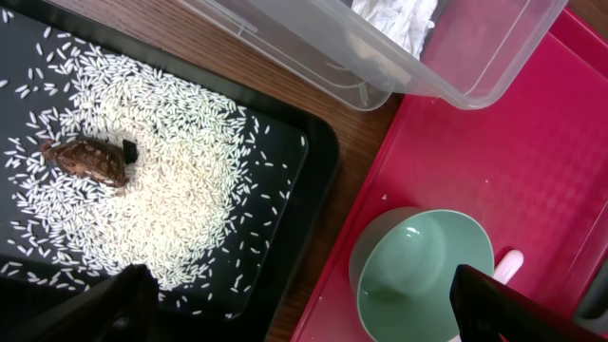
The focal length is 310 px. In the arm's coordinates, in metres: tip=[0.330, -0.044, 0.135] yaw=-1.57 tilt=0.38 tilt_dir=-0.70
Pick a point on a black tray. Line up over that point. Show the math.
Black tray: at (28, 298)
Where the gripper would land: (255, 185)
Gap right in the picture ≈ -0.154 m
Gap up in the picture ≈ -0.073 m
Picture right, in the arm's axes = (cos(yaw), sin(yaw)) = (cos(-1.57), sin(-1.57)) = (0.001, -1.000)
Picture up, in the arm's axes = (-sin(yaw), cos(yaw)) = (1.000, 0.001)
Move = gap right × picture right + gap up × picture up = -0.154 × (0.001, -1.000) + (-0.073) × (1.000, 0.001) = (-0.073, 0.154) m
New position = tip + move = (0.330, -0.044) + (-0.073, 0.154) = (0.257, 0.110) m
Length of the move = √((-0.073)² + 0.154²) = 0.170 m
Already lined up (within 0.02 m)? 0.170 ≥ 0.02, so no
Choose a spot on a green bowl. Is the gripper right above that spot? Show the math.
Green bowl: at (416, 241)
Where the gripper would land: (255, 185)
Gap right in the picture ≈ 0.142 m
Gap up in the picture ≈ -0.058 m
Picture right, in the arm's axes = (cos(yaw), sin(yaw)) = (cos(-1.57), sin(-1.57)) = (0.001, -1.000)
Picture up, in the arm's axes = (-sin(yaw), cos(yaw)) = (1.000, 0.001)
Move = gap right × picture right + gap up × picture up = 0.142 × (0.001, -1.000) + (-0.058) × (1.000, 0.001) = (-0.058, -0.142) m
New position = tip + move = (0.330, -0.044) + (-0.058, -0.142) = (0.272, -0.186) m
Length of the move = √((-0.058)² + (-0.142)²) = 0.153 m
Lined up (within 0.02 m)? 0.153 ≥ 0.02, so no
